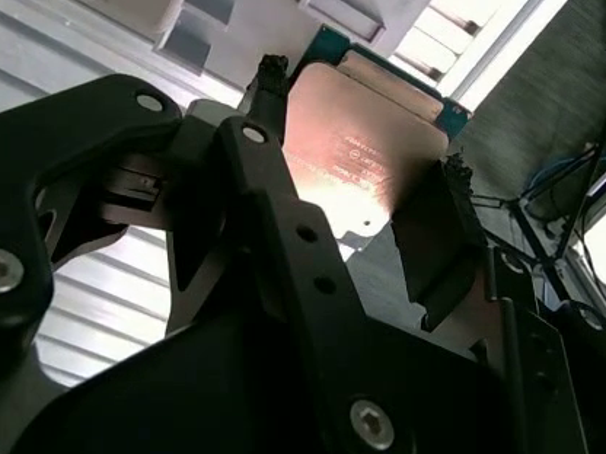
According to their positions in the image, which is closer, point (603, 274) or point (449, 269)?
point (449, 269)

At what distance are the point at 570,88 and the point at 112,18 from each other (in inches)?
47.95

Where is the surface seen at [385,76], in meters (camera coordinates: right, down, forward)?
(0.020, -0.036, 0.136)

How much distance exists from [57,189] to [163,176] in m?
0.022

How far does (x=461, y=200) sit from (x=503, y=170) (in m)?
1.414

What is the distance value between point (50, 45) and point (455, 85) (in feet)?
0.925

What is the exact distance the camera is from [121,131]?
9.3cm

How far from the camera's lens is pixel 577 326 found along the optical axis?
0.110 metres

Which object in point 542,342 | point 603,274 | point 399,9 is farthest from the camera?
point 603,274

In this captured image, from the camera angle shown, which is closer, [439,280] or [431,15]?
[439,280]

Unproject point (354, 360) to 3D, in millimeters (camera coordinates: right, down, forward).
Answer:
(6, 16, 70)

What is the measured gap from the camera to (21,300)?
0.205 ft

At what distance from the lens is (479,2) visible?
14.61 inches

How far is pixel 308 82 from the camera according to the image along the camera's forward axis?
5.30 inches

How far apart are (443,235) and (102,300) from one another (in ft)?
1.485

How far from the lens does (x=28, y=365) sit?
0.067 m

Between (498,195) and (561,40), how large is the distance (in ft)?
1.411

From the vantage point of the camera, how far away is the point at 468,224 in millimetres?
130

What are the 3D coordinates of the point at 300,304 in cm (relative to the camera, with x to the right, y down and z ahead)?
(0.0, 1.0, 7.3)

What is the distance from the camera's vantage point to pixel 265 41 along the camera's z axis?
37.8 cm

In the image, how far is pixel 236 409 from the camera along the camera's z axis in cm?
6.6

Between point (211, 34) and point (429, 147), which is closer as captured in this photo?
point (429, 147)

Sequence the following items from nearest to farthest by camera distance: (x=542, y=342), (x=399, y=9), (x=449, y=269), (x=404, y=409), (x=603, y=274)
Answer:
(x=404, y=409) → (x=542, y=342) → (x=449, y=269) → (x=399, y=9) → (x=603, y=274)
